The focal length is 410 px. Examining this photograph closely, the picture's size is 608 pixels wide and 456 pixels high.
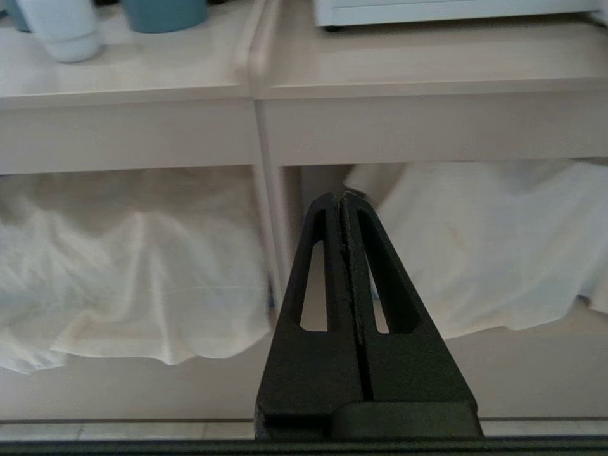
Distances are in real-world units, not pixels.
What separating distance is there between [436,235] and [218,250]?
383 millimetres

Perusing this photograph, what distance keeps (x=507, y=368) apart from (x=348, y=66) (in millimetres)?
707

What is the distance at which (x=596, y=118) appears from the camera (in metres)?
0.450

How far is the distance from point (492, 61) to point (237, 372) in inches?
28.51

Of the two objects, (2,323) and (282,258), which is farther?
(2,323)

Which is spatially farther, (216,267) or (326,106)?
(216,267)

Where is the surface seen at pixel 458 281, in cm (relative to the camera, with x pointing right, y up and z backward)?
(28.0, -9.6, -74.5)

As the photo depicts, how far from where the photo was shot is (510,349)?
790mm

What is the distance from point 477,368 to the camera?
2.755ft

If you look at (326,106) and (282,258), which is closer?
(326,106)

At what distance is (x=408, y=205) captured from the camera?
2.185 feet

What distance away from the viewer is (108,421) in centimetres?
106.2

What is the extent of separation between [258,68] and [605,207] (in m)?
0.589

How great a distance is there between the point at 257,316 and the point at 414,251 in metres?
0.312

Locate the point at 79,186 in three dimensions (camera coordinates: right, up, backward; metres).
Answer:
(-0.422, 0.078, -0.776)

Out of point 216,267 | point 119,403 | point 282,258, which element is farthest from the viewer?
point 119,403

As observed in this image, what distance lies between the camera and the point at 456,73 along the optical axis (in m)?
0.433

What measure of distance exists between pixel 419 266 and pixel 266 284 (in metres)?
0.281

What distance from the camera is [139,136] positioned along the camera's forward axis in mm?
478

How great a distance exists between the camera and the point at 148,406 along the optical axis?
0.985m

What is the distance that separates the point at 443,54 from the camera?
468 mm

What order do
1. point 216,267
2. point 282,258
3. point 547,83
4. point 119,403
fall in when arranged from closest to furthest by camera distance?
point 547,83 < point 282,258 < point 216,267 < point 119,403

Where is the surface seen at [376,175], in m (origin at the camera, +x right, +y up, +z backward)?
(0.122, 0.090, -0.698)
